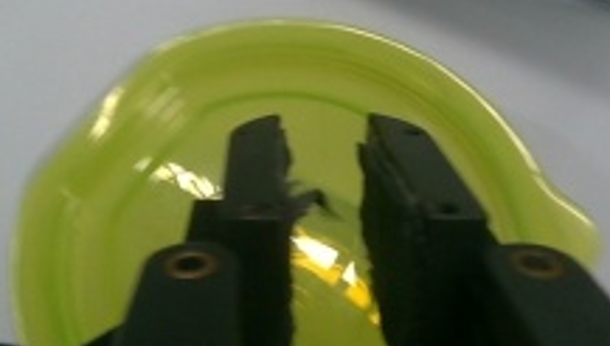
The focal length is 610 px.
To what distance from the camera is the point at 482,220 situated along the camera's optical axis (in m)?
0.078

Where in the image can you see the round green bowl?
[141, 144]

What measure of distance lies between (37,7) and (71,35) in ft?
0.076

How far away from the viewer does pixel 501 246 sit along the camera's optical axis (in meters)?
0.078

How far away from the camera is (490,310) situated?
72 millimetres

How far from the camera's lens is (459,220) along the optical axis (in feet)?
0.255

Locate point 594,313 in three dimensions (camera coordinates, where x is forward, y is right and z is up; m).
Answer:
(0.065, 0.030, -0.014)

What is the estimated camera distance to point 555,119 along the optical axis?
0.203 m

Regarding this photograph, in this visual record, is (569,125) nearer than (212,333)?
No

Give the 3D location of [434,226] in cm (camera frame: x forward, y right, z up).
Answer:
(7.7, 1.6, -0.6)

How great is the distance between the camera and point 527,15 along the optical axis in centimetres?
22.1

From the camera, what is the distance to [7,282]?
7.42 inches

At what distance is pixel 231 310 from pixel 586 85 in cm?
18.1

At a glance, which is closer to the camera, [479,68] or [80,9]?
[479,68]

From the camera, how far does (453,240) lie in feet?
0.256

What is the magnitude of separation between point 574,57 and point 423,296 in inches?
6.47

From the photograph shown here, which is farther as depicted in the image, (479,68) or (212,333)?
(479,68)

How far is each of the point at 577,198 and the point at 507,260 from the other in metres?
0.130
